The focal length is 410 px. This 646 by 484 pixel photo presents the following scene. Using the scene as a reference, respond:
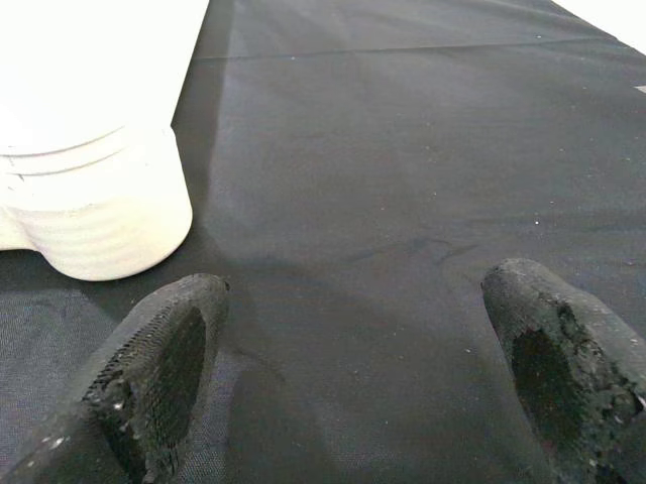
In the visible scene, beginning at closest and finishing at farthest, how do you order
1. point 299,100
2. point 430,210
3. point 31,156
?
point 31,156 → point 430,210 → point 299,100

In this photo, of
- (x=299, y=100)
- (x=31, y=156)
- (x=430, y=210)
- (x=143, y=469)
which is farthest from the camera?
(x=299, y=100)

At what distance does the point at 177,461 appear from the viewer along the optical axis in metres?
0.07

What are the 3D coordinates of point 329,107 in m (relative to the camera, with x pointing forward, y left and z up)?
(0.253, -0.004, 0.080)

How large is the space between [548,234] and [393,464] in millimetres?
119

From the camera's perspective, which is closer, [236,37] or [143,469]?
[143,469]

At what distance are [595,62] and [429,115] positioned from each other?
0.514 ft

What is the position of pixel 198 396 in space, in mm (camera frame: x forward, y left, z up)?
(81, 25, -32)

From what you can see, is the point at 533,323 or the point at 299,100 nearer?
the point at 533,323

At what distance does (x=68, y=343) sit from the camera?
136mm

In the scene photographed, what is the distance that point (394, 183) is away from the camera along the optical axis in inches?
7.87

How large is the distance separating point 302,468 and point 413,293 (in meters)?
0.07

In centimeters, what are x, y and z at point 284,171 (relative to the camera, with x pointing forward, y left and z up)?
(20.5, 2.0, 3.3)

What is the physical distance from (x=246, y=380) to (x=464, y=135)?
7.06 inches

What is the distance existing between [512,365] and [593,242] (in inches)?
4.44

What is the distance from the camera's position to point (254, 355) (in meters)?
0.13

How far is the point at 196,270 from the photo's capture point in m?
0.16

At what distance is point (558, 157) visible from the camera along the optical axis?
21.7cm

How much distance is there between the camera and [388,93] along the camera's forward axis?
267 mm

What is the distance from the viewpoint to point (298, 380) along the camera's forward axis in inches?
5.03

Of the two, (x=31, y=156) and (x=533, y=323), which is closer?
(x=533, y=323)

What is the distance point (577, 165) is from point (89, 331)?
23.5cm

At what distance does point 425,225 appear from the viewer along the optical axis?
17.8 cm
